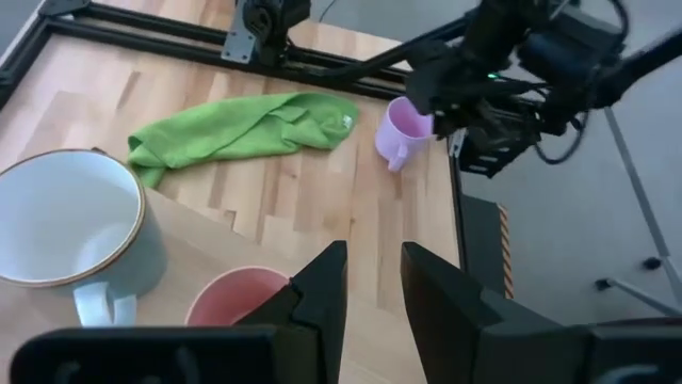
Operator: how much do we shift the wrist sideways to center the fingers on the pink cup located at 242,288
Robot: The sideways correction needed to align the end effector with the pink cup located at 242,288 is 3.3 in to the left.
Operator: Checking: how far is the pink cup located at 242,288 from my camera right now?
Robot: From the look of it, the pink cup located at 242,288 is 9.7 in from the camera.
